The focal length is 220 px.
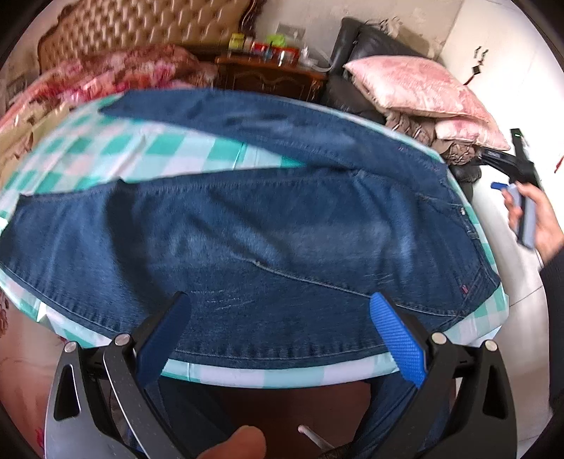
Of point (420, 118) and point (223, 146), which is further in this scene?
point (420, 118)

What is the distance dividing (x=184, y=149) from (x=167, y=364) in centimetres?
30.6

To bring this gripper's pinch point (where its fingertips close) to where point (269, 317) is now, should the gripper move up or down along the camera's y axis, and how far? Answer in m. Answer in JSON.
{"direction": "down", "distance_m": 0.046}

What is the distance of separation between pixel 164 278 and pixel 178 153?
8.16 inches

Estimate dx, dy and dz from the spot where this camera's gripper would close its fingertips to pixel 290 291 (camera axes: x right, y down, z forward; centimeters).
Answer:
(1.0, 2.5, 8.4)

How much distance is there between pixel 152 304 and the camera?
0.570 ft

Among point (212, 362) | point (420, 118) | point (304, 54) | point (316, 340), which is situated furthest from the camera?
point (304, 54)

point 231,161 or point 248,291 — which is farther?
point 231,161

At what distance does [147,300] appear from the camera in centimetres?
17.4

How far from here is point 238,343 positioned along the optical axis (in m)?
0.175

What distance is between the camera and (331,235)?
10.48 inches

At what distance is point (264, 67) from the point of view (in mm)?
858

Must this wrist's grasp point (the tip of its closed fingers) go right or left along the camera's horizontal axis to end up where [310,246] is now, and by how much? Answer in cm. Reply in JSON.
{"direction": "right", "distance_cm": 3.3}

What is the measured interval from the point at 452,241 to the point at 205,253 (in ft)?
1.311

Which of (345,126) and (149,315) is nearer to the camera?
(149,315)

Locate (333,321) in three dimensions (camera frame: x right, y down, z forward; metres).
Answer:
(0.052, 0.090, 0.203)

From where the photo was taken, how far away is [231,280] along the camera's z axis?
20.9 cm

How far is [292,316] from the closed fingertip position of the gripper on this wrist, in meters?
0.084

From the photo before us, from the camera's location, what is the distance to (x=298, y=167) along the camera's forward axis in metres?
0.327

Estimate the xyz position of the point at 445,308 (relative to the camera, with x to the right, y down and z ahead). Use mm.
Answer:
(231, 107, 229)

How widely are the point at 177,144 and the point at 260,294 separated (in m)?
0.279

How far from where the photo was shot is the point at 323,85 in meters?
0.960

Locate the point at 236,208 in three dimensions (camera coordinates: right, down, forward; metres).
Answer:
(-0.054, -0.028, 0.259)

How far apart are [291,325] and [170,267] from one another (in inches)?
5.32

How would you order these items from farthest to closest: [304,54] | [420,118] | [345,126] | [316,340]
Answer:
1. [304,54]
2. [420,118]
3. [345,126]
4. [316,340]

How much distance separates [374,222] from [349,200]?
0.162ft

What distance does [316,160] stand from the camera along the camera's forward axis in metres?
0.340
